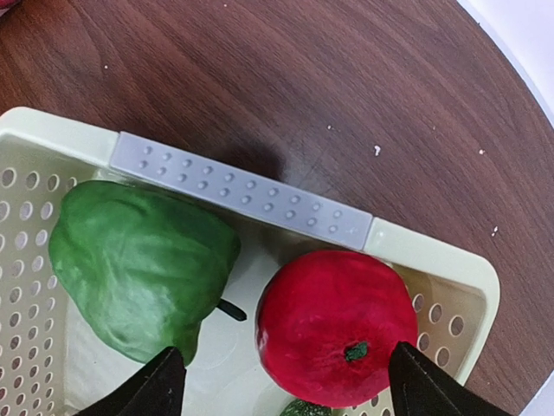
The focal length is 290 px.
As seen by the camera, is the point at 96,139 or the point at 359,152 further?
the point at 359,152

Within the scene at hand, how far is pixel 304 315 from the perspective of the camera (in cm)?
10.2

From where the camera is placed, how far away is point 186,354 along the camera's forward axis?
0.097 meters

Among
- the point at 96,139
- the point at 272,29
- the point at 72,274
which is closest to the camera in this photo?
the point at 96,139

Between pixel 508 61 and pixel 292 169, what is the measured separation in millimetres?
217

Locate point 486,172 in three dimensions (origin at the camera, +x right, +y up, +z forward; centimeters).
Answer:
(14.9, 2.5, 17.6)

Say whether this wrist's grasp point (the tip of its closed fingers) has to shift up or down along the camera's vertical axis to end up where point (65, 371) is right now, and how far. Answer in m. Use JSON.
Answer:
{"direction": "down", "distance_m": 0.065}

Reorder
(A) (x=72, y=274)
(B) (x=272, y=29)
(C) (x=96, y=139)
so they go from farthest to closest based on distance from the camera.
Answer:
(B) (x=272, y=29), (A) (x=72, y=274), (C) (x=96, y=139)

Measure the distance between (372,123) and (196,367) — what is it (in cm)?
18.6

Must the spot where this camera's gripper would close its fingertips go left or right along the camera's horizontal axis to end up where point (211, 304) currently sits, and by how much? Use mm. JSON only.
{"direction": "left", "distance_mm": 27}

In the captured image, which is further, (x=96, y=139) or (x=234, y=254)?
(x=234, y=254)

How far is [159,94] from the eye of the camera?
0.517ft

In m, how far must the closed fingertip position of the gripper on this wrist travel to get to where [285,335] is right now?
0.012

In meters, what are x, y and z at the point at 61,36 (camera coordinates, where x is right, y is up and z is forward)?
(-0.164, 0.126, 0.150)

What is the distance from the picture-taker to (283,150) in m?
0.164

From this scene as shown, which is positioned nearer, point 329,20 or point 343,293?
point 343,293

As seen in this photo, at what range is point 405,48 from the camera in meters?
0.170

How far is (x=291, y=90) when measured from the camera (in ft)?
0.538

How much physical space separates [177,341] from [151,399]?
29 millimetres

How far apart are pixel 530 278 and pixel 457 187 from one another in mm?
120

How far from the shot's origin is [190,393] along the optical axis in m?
0.159

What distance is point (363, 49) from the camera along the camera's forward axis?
167mm

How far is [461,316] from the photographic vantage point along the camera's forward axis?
0.098 metres

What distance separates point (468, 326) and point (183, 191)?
0.115 meters

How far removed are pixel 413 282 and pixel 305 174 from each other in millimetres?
83

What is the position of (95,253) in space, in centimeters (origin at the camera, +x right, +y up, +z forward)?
(-6.8, -1.7, 9.3)

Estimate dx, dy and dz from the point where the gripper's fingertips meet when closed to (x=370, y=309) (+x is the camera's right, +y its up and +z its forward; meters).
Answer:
(0.031, 0.016, 0.008)
